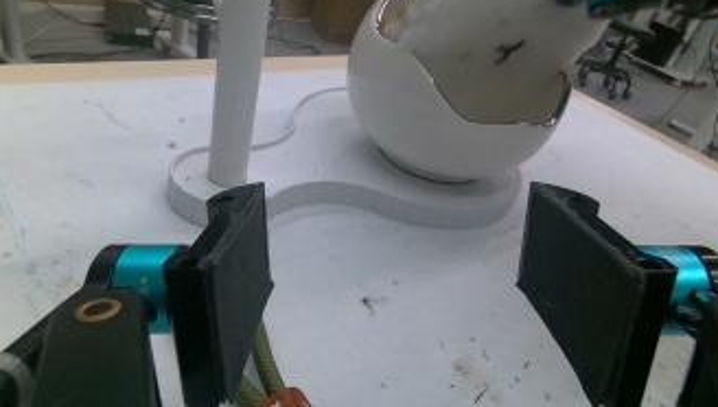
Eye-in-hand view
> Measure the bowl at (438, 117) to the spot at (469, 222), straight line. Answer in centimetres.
7.5 cm
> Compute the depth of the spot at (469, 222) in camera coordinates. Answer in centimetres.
29.5 cm
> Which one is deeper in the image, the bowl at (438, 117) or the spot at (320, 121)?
the spot at (320, 121)
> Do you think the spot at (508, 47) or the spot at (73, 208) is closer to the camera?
the spot at (73, 208)
